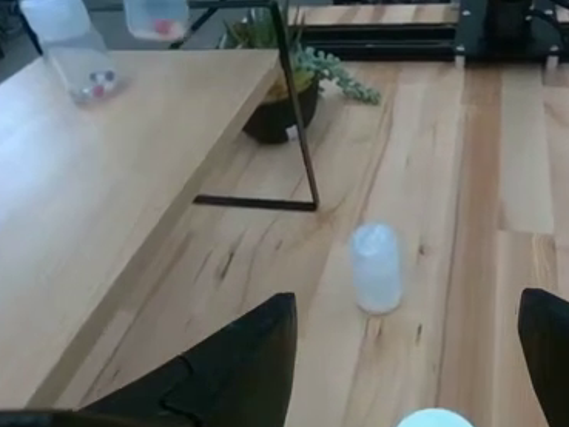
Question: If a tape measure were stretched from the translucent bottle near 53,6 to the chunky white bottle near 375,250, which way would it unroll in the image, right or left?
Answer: Right.

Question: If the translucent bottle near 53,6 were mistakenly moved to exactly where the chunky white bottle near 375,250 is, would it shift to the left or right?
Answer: Right.

